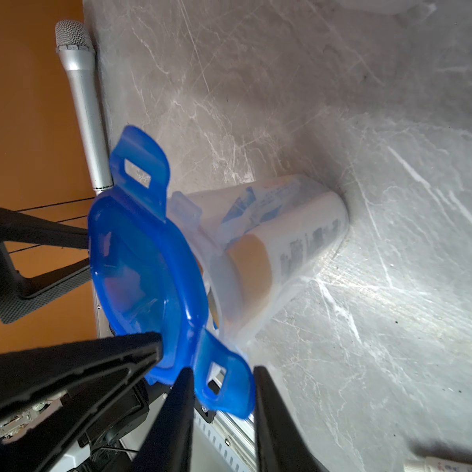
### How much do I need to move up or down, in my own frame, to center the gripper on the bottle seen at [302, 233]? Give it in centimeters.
up by 2.1

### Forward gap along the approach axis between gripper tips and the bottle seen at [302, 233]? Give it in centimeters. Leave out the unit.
6.7

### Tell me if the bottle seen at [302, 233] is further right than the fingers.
Yes.

